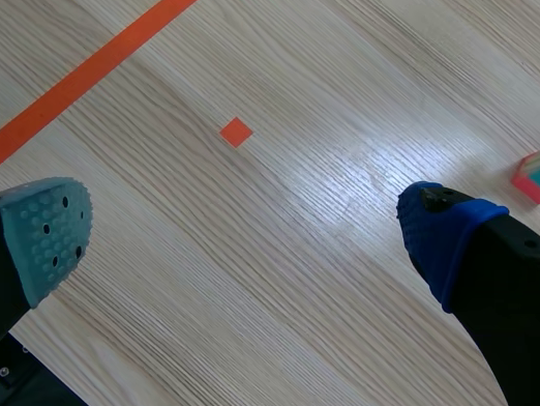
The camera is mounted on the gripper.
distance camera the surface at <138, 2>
0.336 m
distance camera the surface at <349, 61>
0.357 m
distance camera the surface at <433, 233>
0.100 m
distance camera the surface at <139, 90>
0.322 m
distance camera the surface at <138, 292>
0.294 m
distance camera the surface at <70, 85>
0.314 m
